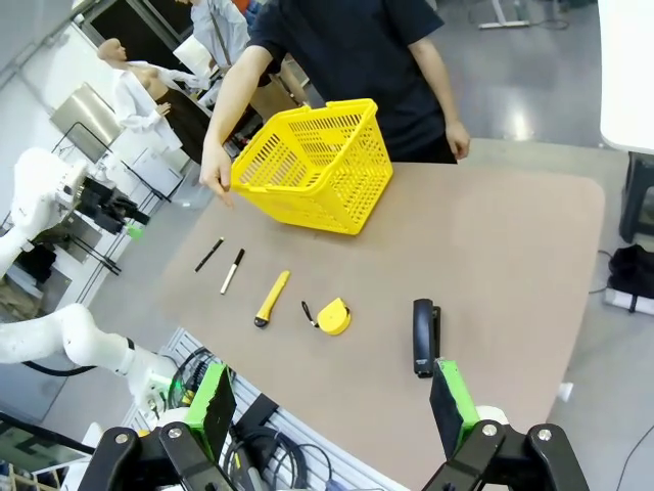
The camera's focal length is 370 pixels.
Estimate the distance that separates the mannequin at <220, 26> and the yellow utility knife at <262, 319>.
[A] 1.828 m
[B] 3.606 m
A
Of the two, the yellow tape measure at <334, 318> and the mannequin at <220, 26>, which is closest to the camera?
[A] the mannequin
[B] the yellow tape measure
B
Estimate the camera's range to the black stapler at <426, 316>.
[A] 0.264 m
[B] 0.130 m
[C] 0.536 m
C
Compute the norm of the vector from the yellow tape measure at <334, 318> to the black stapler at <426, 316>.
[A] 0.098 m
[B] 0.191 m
B
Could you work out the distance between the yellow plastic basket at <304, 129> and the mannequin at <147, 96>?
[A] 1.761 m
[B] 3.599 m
A
